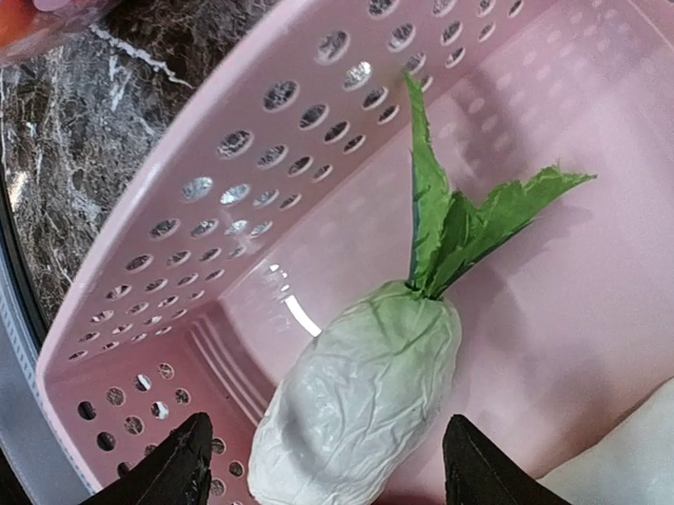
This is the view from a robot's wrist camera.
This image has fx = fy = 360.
lateral delta fingertips to the pink perforated basket at <263, 218>
Measure in cm. A rough figure will do.
=> Left by 2 cm.
Distance from the jaw tips to the pink perforated basket at <263, 218> along the approach axis? Measure in cm. A rough figure will do.
=> ~5 cm.
Hand frame: the pink perforated basket at <263, 218>'s up/down offset from the tool axis? Measure in cm. A rough figure will do.
=> Up by 5 cm.
